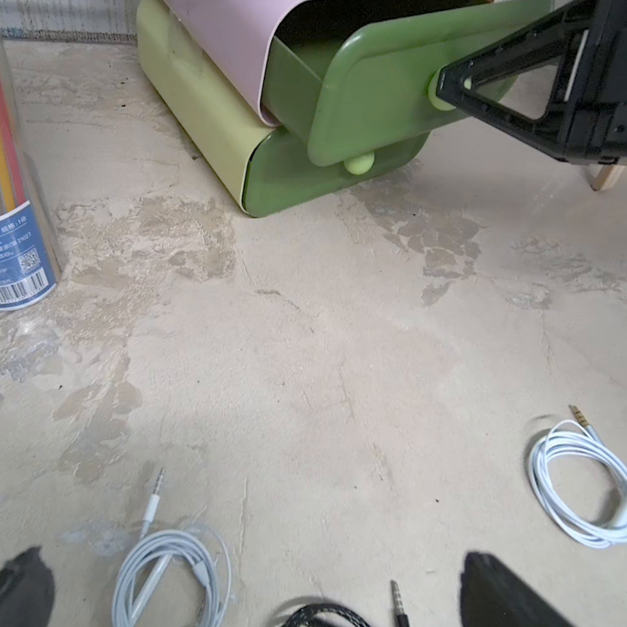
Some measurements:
Going by the picture from the wrist, should the gripper shift up or shift down to point at the drawer near 358,54? Answer in a sentence.
=> Camera frame says up.
For alignment with the drawer near 358,54, is a left correction of the hand required?
=> no
Quick check: fingertips to the drawer near 358,54, along the approach axis, how far? Tell me briefly.
=> Looks like 191 mm.
